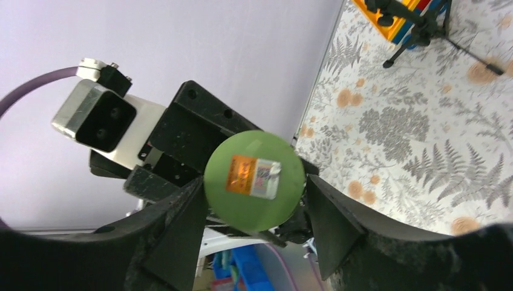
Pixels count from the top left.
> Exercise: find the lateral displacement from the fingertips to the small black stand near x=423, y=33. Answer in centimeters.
26.2 centimeters right.
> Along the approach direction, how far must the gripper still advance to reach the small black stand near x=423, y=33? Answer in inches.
12.7 inches.
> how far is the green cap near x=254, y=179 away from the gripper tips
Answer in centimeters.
2.2 centimeters.
